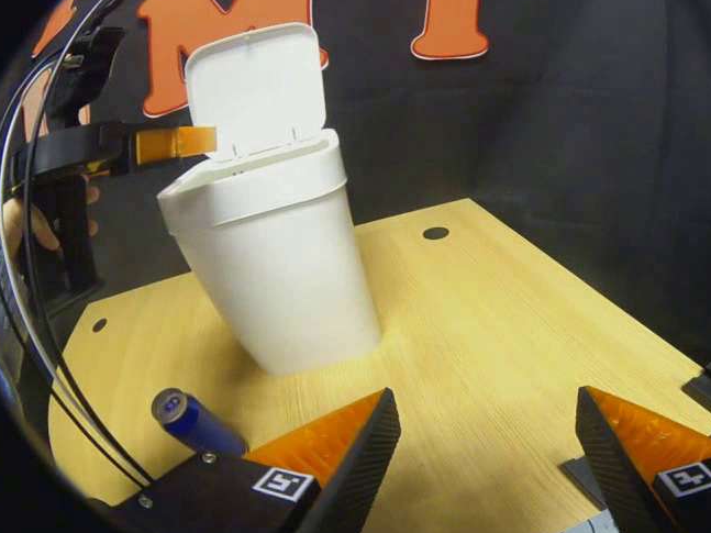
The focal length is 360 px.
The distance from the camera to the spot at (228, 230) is 0.316 m.
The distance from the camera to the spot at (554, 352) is 0.348 m.
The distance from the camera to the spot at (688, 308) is 0.534 m.
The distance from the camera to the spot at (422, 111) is 0.597 m.
